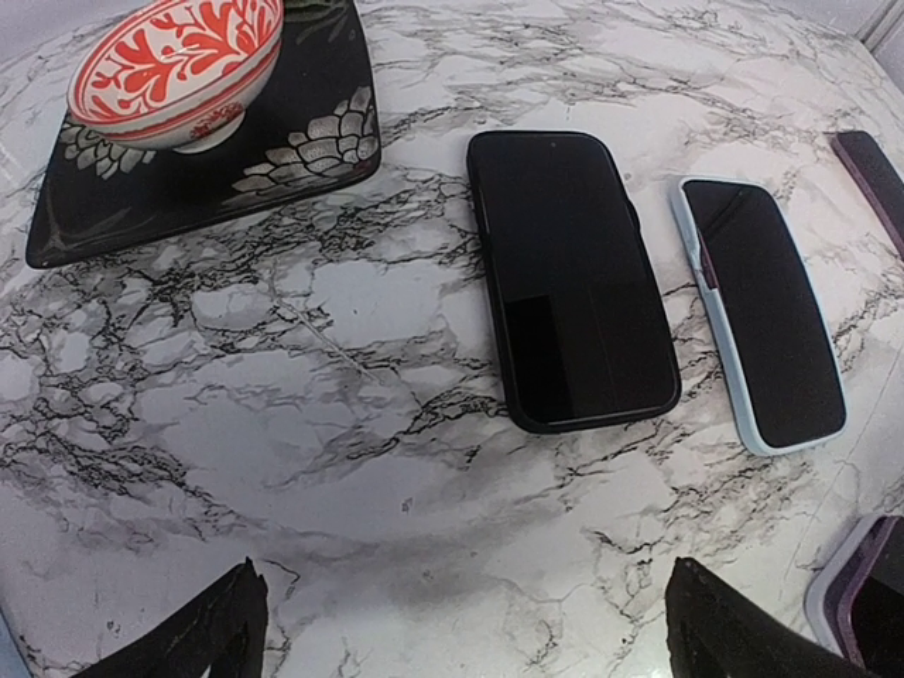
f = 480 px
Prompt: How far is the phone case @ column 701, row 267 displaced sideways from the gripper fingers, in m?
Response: 0.117 m to the right

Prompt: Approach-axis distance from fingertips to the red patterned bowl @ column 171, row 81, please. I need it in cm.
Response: 18.8 cm

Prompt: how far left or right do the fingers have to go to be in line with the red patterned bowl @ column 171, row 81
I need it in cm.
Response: 16.6 cm to the left

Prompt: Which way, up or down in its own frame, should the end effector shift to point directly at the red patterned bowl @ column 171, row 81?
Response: up

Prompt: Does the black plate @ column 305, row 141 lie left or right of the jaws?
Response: left

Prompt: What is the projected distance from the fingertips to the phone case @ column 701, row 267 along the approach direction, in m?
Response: 0.148 m

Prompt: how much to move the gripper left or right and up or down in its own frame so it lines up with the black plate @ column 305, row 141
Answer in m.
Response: 0.079 m to the left, 0.091 m up

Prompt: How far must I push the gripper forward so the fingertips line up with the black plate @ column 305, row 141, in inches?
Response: 6.9 in

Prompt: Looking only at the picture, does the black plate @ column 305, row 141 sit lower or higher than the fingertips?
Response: higher

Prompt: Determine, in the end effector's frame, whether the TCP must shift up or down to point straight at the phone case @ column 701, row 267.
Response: up

